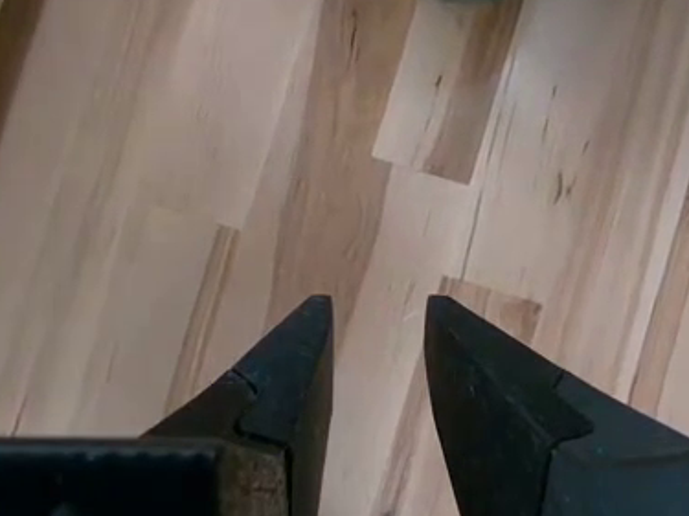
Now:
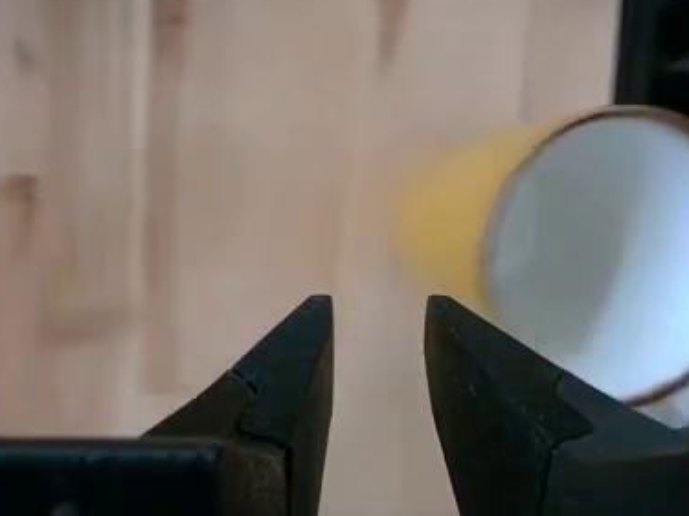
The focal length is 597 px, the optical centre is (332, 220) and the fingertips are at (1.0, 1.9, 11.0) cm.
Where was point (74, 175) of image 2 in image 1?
[576, 310]
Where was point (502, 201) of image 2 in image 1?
out of view
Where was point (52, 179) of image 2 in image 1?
[555, 310]
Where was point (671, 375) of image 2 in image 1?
out of view
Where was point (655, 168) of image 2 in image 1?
out of view
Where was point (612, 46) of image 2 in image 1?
out of view
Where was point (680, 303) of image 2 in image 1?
out of view
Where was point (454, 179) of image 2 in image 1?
out of view
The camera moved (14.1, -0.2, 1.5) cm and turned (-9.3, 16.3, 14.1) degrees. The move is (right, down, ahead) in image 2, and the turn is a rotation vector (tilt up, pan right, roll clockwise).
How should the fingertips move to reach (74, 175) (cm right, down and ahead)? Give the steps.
Match in image 1: (576, 310)
Lens distortion: small
Without the rotation = (576, 310) rotated by (9.3, -16.3, -14.1) degrees = (396, 172)
Disparity in x = 396 - 74 = 322 px
Pixels from centre = 396 - 332 = 64 px
Depth = (focal length × move right - pixels from centre × move ahead) / disparity = (597 × 14.1 - 64 × 1.5) / 322 = (8417.7 - 96) / 322 = 8321.7 / 322 = 25.8 cm
Right of the camera = (x - centre x) × depth / focal length = (74 - 332) × 25.8 / 597 = -11.1 cm
Down from the camera = (y - centre y) × depth / focal length = (175 - 220) × 25.8 / 597 = -1.9 cm
Offset = (right, down, depth) - fingertips = (-11.1, -1.9, 25.8) - (1.0, 1.9, 11.0) = (-12.1, -3.8, 14.8) cm
Is that point where the fingertips would close? no
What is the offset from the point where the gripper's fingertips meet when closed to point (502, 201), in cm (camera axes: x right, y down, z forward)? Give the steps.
Match in image 1: out of view, so can't triangulate
Depth ≈ 17.5 cm
Right of the camera = (x - centre x) × depth / focal length = (502 - 332) × 17.5 / 597 = 5.0 cm
Down from the camera = (y - centre y) × depth / focal length = (201 - 220) × 17.5 / 597 = -0.6 cm
Offset = (right, down, depth) - fingertips = (5.0, -0.6, 17.5) - (1.0, 1.9, 11.0) = (4.0, -2.5, 6.5) cm
Is that point where the fingertips would close? no
